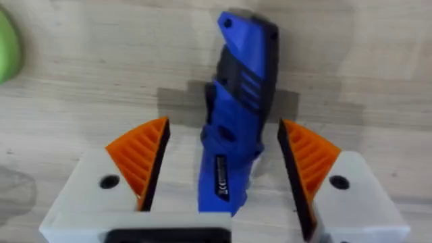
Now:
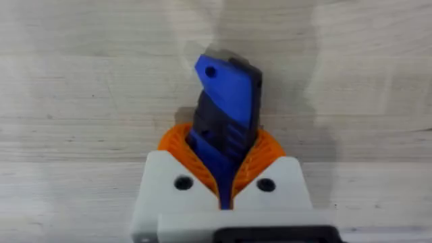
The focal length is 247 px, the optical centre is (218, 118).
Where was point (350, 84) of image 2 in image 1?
[379, 46]
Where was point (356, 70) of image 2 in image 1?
[386, 33]
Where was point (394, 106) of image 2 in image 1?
[422, 72]
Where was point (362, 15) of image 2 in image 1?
out of view
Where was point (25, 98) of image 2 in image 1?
[85, 42]
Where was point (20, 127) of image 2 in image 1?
[77, 69]
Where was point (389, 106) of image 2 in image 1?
[416, 73]
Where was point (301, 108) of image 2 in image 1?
[328, 68]
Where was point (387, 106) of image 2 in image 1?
[415, 73]
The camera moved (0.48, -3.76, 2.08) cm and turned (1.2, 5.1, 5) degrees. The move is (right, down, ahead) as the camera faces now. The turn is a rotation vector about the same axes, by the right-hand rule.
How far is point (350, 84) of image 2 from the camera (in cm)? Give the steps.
In image 1: (379, 46)
Lens distortion: small
Without the rotation = (379, 46) rotated by (-1.2, -5.1, -5) degrees = (342, 43)
Shift in y = 43 - 84 = -41 px
Pixels from centre = 43 - 118 = -75 px
Depth = (focal length * move down - pixels from centre * move ahead) / shift = (247 * (-3.76) - (-75) * 2.08) / (-41) = (-928.72 - (-156)) / (-41) = -772.72 / (-41) = 18.8 cm
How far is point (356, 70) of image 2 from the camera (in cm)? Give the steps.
In image 1: (386, 33)
Lens distortion: small
Without the rotation = (386, 33) rotated by (-1.2, -5.1, -5) degrees = (347, 30)
Shift in y = 30 - 70 = -40 px
Pixels from centre = 30 - 118 = -88 px
Depth = (focal length * move down - pixels from centre * move ahead) / shift = (247 * (-3.76) - (-88) * 2.08) / (-40) = (-928.72 - (-183.04)) / (-40) = -745.68 / (-40) = 18.6 cm
